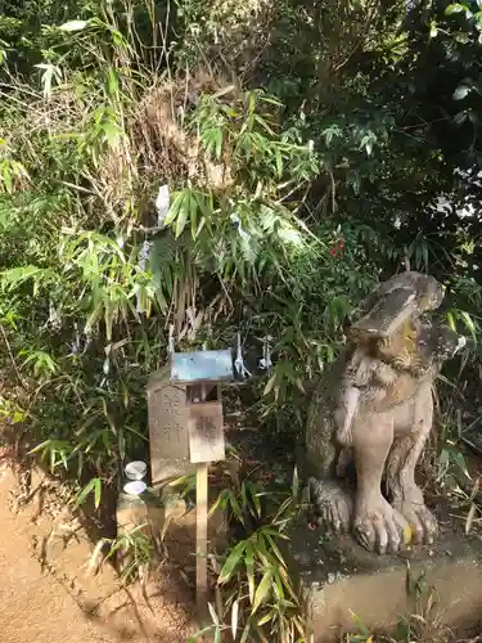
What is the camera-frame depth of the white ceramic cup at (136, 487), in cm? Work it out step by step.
Edge pixels: (122, 488), (147, 488)
True span parallel to the image plane: about 12.0 cm
Apparent span = 147 - 122 = 25 px
Focal length: about 560 px
Depth = focal length * true span / apparent span = 560 * 12.0 / 25 = 268.8 cm
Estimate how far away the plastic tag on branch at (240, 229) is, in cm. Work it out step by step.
Edge pixels: (232, 213), (248, 241)
True span parallel to the image plane: about 16.5 cm
Apparent span = sqrt((248 - 232)^2 + (241 - 213)^2) = 32 px
Depth = focal length * true span / apparent span = 560 * 16.5 / 32 = 288.8 cm
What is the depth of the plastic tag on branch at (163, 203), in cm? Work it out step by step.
Edge pixels: (163, 184), (161, 227)
True span parallel to the image plane: about 21.4 cm
Apparent span = sqrt((163 - 161)^2 + (227 - 184)^2) = 43 px
Depth = focal length * true span / apparent span = 560 * 21.4 / 43 = 278.7 cm
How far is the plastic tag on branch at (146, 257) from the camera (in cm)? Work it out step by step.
Edge pixels: (148, 240), (140, 269)
True span parallel to the image plane: about 15.9 cm
Apparent span = sqrt((148 - 140)^2 + (269 - 240)^2) = 30 px
Depth = focal length * true span / apparent span = 560 * 15.9 / 30 = 296.8 cm
